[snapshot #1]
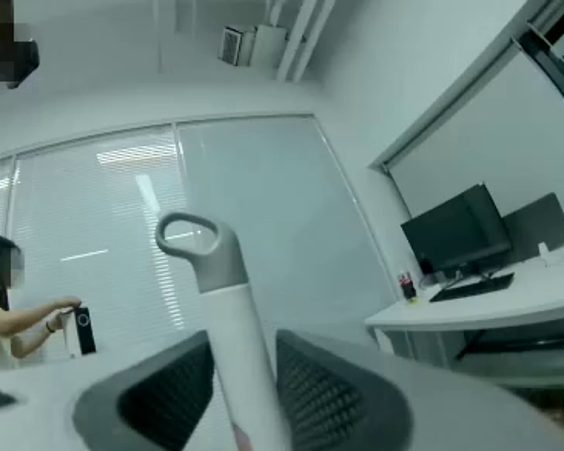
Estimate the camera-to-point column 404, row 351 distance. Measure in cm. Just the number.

134.7

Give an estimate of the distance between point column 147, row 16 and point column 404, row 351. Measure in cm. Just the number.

367.3

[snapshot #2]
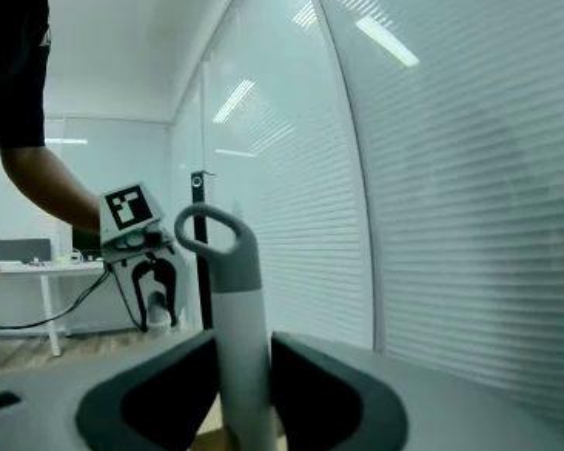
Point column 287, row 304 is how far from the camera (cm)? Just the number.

83.5

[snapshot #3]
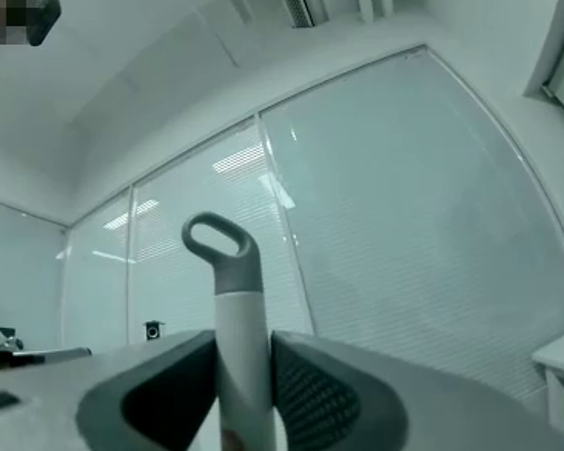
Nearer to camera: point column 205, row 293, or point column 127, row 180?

point column 205, row 293

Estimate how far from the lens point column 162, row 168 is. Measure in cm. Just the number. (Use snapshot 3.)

148.6

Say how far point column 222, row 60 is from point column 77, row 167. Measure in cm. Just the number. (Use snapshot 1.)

145.3

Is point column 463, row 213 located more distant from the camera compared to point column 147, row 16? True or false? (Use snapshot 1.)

false

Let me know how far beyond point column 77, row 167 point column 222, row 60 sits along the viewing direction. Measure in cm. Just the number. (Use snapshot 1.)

66.1

